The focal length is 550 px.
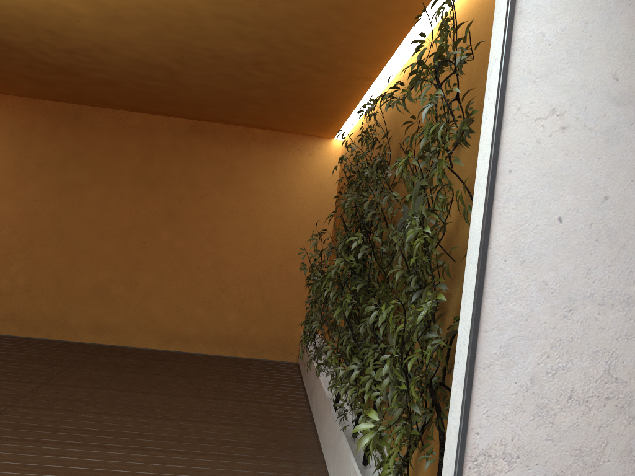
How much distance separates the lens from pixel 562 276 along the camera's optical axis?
5.33 ft

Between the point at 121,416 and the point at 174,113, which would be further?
the point at 174,113

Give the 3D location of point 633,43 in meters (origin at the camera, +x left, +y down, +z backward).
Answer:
(-0.95, -0.58, -1.65)

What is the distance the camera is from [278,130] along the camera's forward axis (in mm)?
7163

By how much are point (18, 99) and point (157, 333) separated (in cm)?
343

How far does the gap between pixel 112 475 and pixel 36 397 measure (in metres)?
1.70

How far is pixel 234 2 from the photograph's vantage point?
11.0ft

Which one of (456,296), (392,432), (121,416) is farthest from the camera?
(121,416)

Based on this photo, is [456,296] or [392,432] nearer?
[392,432]

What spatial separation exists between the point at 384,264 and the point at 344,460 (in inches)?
48.0

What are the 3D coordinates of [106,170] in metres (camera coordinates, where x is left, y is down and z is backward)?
(2.69, -0.87, -7.03)

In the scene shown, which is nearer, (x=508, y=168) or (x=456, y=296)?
(x=508, y=168)

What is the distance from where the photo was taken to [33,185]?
6.94 meters

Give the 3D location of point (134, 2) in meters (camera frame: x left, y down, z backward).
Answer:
(1.18, -1.52, -3.53)

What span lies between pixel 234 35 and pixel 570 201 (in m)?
2.98

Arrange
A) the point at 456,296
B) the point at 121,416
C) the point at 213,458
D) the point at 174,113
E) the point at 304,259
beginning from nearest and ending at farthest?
the point at 456,296 → the point at 213,458 → the point at 121,416 → the point at 174,113 → the point at 304,259

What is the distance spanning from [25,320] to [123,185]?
82.7 inches

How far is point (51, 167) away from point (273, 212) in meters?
2.85

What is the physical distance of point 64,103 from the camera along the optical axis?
6.98 m

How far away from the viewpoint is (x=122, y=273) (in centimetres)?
705

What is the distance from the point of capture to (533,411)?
1.62m

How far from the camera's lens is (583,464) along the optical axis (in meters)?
1.63

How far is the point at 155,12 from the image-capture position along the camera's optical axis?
12.0ft
